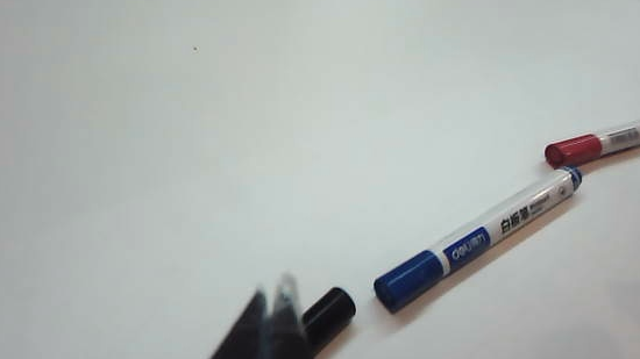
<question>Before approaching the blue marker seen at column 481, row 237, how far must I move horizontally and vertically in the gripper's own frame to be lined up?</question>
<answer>right: 3.4 inches; down: 4.2 inches</answer>
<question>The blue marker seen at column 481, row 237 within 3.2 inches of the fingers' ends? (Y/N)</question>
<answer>N</answer>
